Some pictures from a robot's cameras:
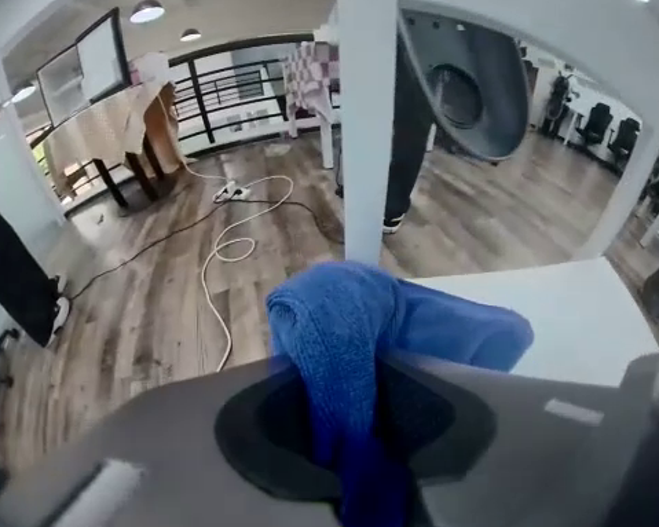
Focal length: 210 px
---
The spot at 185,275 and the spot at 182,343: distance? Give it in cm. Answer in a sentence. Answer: The real-world distance between the spot at 185,275 and the spot at 182,343 is approximately 29.0 cm.
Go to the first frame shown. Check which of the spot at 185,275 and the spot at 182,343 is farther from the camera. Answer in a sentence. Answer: Between the spot at 185,275 and the spot at 182,343, the greater distance from the camera belongs to the spot at 185,275.
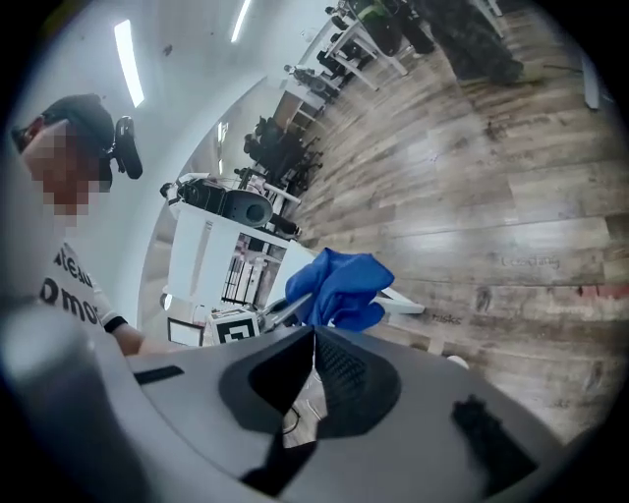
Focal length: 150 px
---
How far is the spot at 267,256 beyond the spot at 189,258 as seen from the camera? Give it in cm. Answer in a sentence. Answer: Along the optical axis, the spot at 267,256 is offset behind the spot at 189,258 by 129.7 cm.
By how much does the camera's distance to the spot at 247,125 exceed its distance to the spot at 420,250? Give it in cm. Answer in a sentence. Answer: Behind the spot at 420,250, at a greater camera distance, sits the spot at 247,125, by 327.1 cm.
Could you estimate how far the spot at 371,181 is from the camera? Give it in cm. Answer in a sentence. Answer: From the lens, the spot at 371,181 is about 90.1 cm away.
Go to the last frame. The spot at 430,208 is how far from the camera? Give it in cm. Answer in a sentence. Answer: Measured from the camera, the spot at 430,208 is 52.8 cm away.
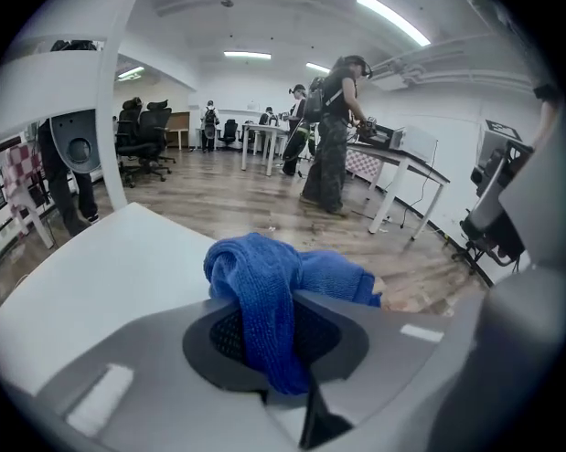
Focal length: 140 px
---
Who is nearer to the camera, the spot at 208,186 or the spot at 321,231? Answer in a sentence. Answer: Looking at the spot at 208,186 and the spot at 321,231, what sits nearer the lens is the spot at 321,231.
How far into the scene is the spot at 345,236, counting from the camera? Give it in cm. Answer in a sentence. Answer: The range from the camera to the spot at 345,236 is 106.3 cm.
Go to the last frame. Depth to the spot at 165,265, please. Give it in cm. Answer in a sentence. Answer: The spot at 165,265 appears at a camera distance of 11.7 cm.
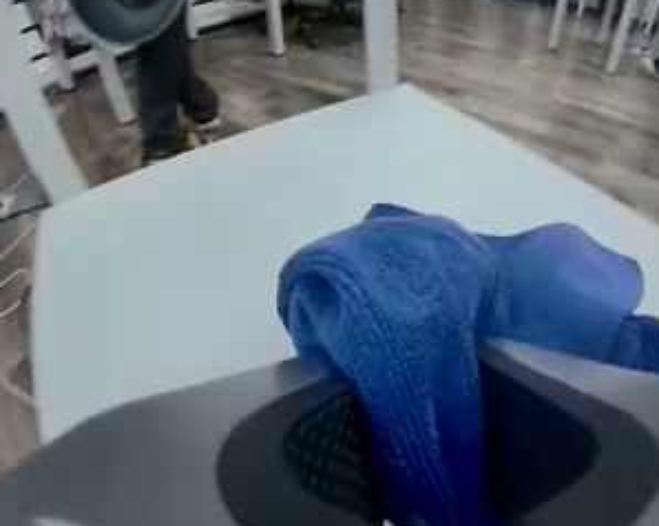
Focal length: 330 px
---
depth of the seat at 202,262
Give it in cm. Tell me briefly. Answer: The seat at 202,262 sits 21.7 cm from the camera.
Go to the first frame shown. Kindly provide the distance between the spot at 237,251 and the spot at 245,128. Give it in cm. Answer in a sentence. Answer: The actual distance between the spot at 237,251 and the spot at 245,128 is close to 171.8 cm.
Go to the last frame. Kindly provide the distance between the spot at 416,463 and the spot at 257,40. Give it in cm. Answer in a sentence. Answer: The straight-line distance between the spot at 416,463 and the spot at 257,40 is 232.1 cm.
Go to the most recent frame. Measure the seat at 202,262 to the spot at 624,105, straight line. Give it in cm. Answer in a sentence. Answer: The vector from the seat at 202,262 to the spot at 624,105 has a length of 185.6 cm.
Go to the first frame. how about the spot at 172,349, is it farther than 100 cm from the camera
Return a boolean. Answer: false
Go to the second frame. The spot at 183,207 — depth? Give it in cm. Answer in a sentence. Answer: The spot at 183,207 lies at roughly 38.5 cm from the camera.
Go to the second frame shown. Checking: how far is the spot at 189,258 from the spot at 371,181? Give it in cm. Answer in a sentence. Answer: The vector from the spot at 189,258 to the spot at 371,181 has a length of 106.7 cm.
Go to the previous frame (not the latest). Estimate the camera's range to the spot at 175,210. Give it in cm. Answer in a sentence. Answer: The spot at 175,210 lies at roughly 87.6 cm from the camera.
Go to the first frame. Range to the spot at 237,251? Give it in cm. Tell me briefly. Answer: The depth of the spot at 237,251 is 82.6 cm.
